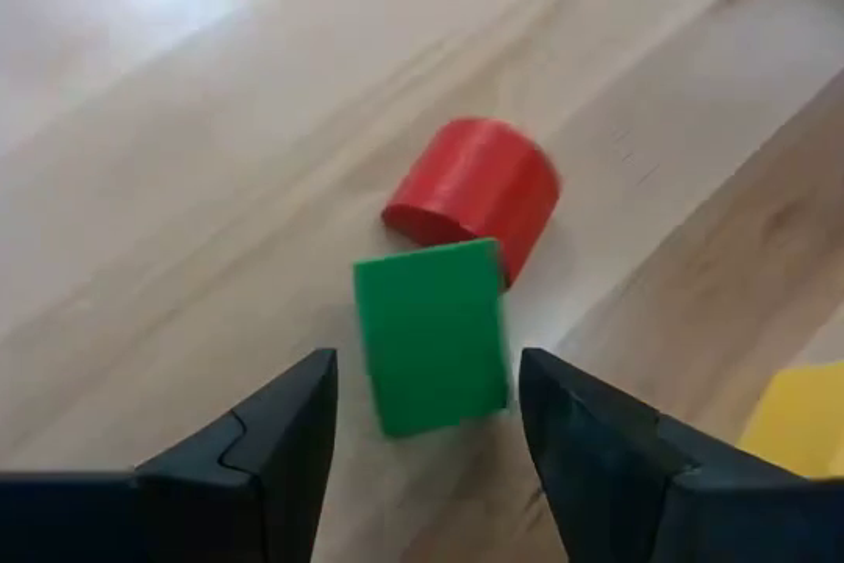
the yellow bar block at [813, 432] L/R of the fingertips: Right.
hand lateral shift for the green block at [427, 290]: Left: 2 mm.
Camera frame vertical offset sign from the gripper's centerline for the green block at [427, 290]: Up.
